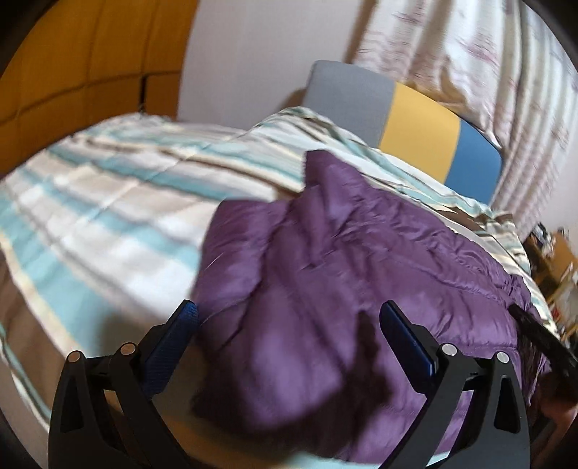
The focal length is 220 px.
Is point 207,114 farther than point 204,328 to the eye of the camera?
Yes

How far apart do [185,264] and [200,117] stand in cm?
161.0

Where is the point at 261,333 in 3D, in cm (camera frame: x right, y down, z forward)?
(-1.3, 4.1, 9.4)

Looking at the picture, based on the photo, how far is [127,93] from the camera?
31.58 inches

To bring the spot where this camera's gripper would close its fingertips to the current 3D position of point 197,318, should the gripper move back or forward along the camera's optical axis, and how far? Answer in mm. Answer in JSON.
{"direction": "back", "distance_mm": 29}

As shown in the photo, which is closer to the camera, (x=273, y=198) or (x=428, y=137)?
(x=273, y=198)

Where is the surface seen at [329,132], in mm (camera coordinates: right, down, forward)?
(165, -453, 835)

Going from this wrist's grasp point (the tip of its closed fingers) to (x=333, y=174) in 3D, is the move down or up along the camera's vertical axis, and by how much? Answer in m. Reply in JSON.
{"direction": "up", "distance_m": 0.102}

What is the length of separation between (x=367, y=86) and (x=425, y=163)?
454mm

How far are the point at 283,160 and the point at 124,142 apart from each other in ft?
1.14

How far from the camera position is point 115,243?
0.533 feet

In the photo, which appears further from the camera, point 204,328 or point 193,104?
point 193,104

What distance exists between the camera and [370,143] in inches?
35.03

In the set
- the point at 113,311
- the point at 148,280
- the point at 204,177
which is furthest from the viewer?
the point at 204,177

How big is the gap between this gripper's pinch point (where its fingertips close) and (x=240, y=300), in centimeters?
3.1

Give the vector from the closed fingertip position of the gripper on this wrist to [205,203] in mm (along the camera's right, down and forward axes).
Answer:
(-97, -79, 111)

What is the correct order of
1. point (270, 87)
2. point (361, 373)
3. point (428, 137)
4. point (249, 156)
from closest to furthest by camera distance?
1. point (361, 373)
2. point (249, 156)
3. point (428, 137)
4. point (270, 87)

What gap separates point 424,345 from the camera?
0.221 ft

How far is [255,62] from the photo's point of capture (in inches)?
41.26

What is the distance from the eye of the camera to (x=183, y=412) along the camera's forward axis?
89mm

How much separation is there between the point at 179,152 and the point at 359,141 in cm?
76.7

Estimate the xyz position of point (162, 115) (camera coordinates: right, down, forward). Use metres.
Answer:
(-0.906, -0.897, 1.209)

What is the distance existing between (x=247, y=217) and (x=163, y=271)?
8.2 centimetres

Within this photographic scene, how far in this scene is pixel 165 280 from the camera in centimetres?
15.4

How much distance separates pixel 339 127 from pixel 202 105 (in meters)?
1.05

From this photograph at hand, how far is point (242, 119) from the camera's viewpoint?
1305mm

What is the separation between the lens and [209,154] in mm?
345
